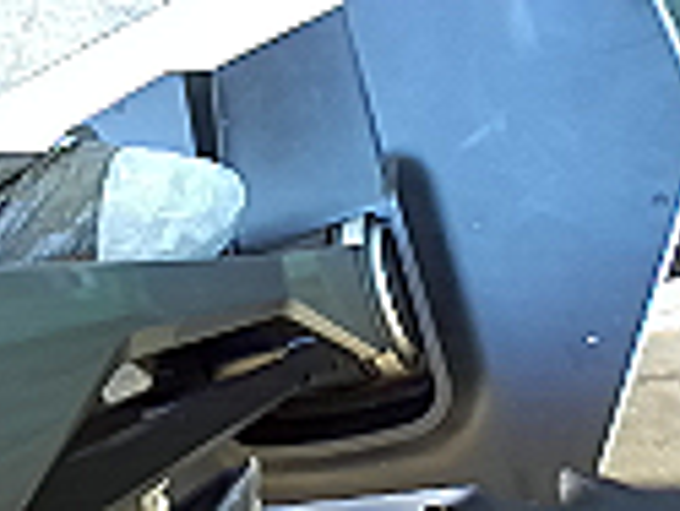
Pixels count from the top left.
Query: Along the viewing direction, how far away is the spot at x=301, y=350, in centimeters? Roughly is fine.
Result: Roughly 27 cm from the viewpoint.
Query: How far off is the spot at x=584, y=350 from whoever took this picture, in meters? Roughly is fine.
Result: About 0.34 m from the camera.
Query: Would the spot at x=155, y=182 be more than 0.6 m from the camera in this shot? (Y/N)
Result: N
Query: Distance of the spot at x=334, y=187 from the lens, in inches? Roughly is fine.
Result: About 18 in from the camera.
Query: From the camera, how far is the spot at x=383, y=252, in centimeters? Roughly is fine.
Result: The camera is 34 cm from the spot at x=383, y=252.
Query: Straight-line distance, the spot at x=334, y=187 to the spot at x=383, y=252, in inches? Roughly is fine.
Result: About 5 in.
